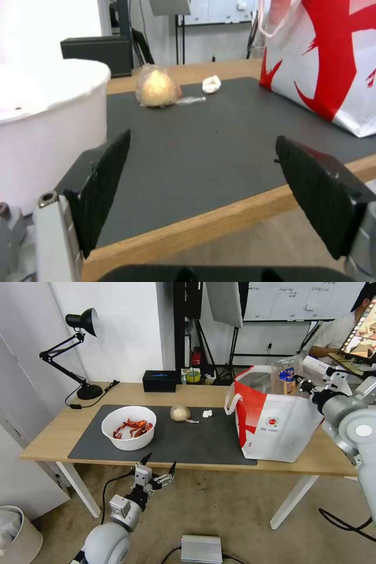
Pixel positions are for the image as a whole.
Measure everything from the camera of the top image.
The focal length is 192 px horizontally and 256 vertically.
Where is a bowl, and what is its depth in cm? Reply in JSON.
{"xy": [50, 129], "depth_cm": 17.6}
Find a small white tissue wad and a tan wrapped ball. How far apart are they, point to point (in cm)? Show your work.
Small white tissue wad: pixel (212, 84), depth ≈ 50.7 cm
Tan wrapped ball: pixel (156, 87), depth ≈ 41.1 cm
Gap in the image plane ≈ 13.4 cm
Depth gap = 50.7 - 41.1 = 9.6 cm
Straight-line distance = sqrt(gap in the image plane^2 + depth gap^2) = sqrt(13.4^2 + 9.6^2) = 16.5 cm
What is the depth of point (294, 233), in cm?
120.1
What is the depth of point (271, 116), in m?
0.386
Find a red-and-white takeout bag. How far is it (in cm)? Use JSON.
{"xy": [333, 58], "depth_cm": 31.9}
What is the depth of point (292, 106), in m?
0.430
